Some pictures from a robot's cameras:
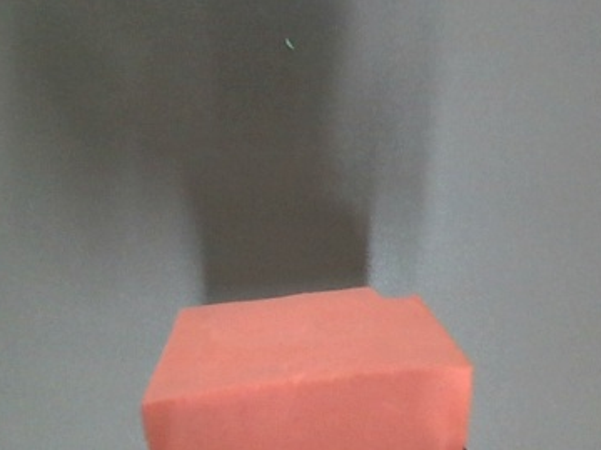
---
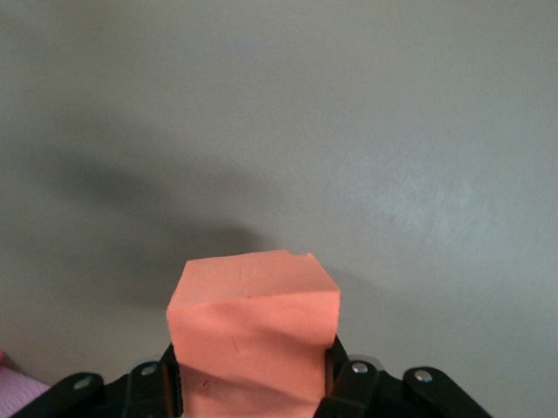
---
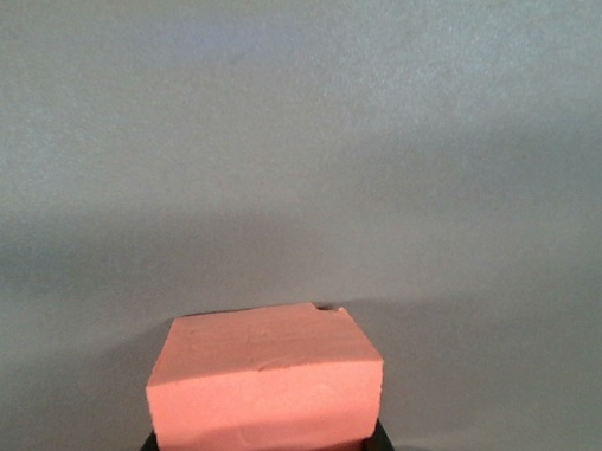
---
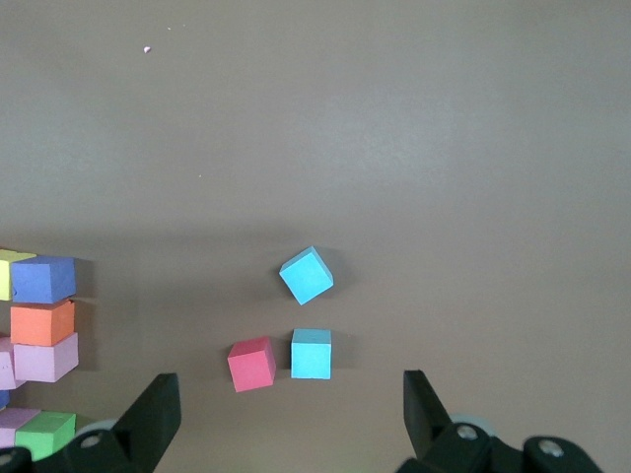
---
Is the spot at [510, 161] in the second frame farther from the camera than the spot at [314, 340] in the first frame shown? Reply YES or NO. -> YES
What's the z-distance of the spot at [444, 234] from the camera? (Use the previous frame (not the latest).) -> ~17.3 centimetres
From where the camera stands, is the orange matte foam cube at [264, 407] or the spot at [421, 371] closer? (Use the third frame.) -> the orange matte foam cube at [264, 407]
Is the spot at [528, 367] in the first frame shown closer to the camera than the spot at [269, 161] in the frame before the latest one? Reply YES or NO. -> NO
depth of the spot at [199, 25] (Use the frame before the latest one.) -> ~15.7 centimetres
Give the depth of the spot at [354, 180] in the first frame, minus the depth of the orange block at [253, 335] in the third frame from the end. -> 12.1 centimetres
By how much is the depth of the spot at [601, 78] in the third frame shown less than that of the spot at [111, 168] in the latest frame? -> 43.7 centimetres
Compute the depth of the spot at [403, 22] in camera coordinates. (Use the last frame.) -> ~57.0 centimetres
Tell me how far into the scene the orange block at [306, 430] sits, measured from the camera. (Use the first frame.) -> ~12.2 centimetres
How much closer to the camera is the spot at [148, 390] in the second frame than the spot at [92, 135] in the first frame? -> 13.2 centimetres
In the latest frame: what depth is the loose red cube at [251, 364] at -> ~59.2 centimetres
